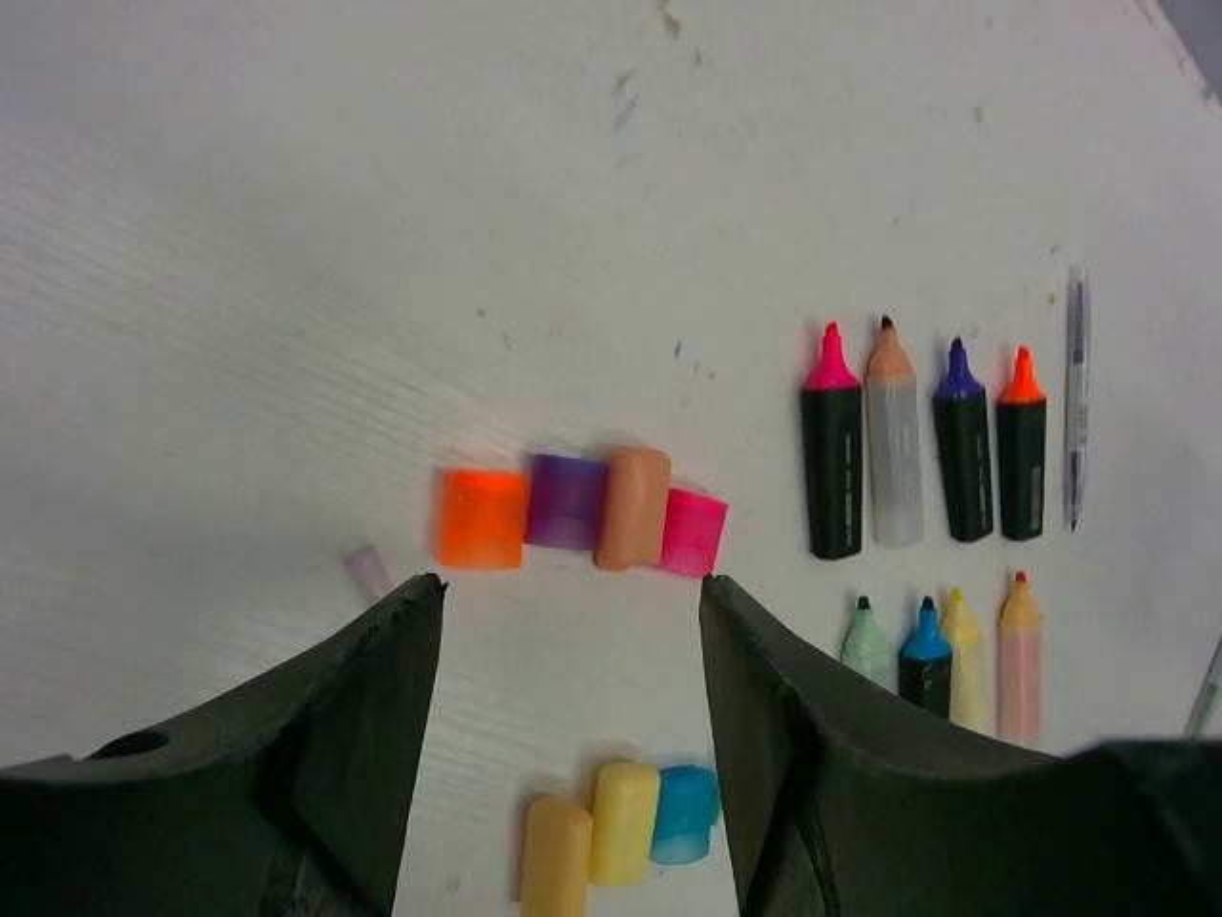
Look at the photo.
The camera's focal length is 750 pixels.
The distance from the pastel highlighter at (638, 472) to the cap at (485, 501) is 2.1in.
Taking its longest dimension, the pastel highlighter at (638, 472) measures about 1.6in.
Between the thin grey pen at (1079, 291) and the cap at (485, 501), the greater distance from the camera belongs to the thin grey pen.
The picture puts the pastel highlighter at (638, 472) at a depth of 10.0in.
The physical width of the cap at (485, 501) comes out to 1.0in.
